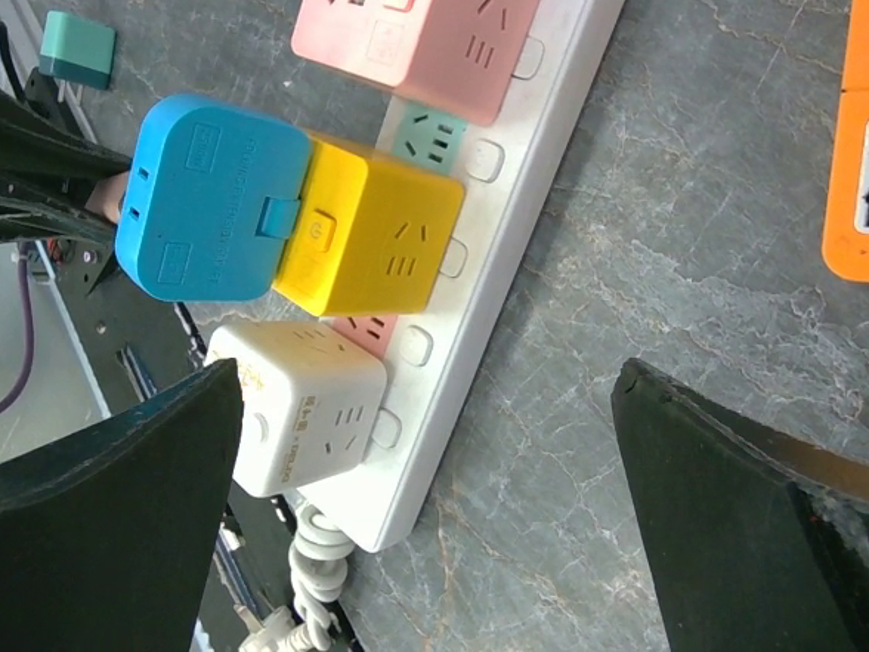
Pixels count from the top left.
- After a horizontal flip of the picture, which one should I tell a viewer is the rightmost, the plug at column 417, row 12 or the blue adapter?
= the blue adapter
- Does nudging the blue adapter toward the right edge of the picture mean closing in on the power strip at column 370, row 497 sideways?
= yes
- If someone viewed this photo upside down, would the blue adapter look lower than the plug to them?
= no
